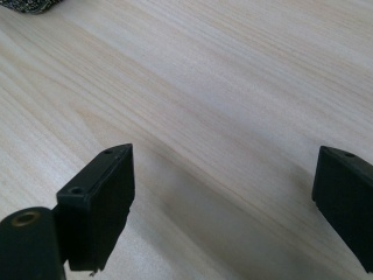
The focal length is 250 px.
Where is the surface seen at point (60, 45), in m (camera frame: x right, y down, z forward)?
(-0.071, -0.054, 0.148)

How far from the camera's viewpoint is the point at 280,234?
10.6cm

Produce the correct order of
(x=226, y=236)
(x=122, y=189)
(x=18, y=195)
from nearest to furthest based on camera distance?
(x=122, y=189), (x=226, y=236), (x=18, y=195)

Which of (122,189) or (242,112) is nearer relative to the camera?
(122,189)

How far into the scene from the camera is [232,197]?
11.3 centimetres

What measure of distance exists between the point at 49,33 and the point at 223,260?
6.12 inches

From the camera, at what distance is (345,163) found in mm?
72

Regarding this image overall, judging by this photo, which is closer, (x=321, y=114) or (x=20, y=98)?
(x=321, y=114)

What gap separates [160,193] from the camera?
0.119m

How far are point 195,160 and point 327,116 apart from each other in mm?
64

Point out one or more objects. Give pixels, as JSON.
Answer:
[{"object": "scrubber", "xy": [27, 6]}]

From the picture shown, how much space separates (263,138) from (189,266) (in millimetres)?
66

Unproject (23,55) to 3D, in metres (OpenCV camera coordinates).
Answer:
(-0.094, -0.049, 0.151)

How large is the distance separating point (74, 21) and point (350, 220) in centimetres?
16.6

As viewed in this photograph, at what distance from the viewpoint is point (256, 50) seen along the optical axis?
0.414 ft

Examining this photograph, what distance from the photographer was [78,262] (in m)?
0.066

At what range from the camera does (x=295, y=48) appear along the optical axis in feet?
0.401

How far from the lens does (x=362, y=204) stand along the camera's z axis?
66mm
